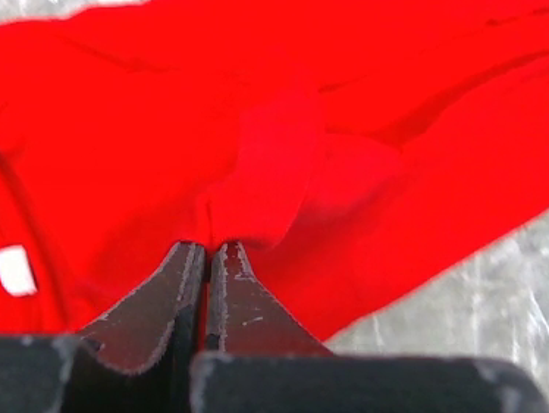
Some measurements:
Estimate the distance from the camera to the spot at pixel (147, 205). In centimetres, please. Approximately 34.4 centimetres.
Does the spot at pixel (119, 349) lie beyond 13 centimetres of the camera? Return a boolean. False
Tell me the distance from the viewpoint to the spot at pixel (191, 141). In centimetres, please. Approximately 35.7 centimetres.
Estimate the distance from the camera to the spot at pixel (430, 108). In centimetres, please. Approximately 40.9 centimetres.
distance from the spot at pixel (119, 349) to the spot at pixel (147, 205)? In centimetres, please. Approximately 27.7 centimetres.
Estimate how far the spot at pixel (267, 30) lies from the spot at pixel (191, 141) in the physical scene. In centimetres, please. Approximately 9.4 centimetres.
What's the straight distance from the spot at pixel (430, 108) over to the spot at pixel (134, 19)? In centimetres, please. Approximately 21.2 centimetres.
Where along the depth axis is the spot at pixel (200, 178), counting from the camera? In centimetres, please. Approximately 35.5 centimetres.
